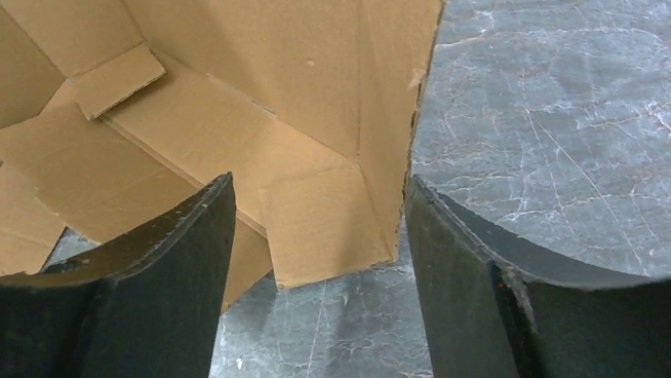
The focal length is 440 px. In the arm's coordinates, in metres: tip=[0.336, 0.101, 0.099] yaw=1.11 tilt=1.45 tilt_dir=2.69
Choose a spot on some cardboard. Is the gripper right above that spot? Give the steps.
Cardboard: pixel (225, 7)
Where the gripper would land: (334, 255)
Gap right in the image ~ -0.046 m
Gap up in the image ~ 0.097 m
Image right, in the arm's axes = (cos(yaw), sin(yaw)) = (cos(1.11), sin(1.11)) = (0.445, 0.896)
Image up, in the arm's axes = (-sin(yaw), cos(yaw)) = (-0.896, 0.445)
Move = gap right * image right + gap up * image up = -0.046 * (0.445, 0.896) + 0.097 * (-0.896, 0.445) = (-0.107, 0.002) m
New position = tip + move = (0.336, 0.101) + (-0.107, 0.002) = (0.229, 0.103) m
Length of the move = sqrt((-0.107)**2 + 0.002**2) = 0.107 m
Lined up (within 0.02 m)? 0.107 >= 0.02, so no
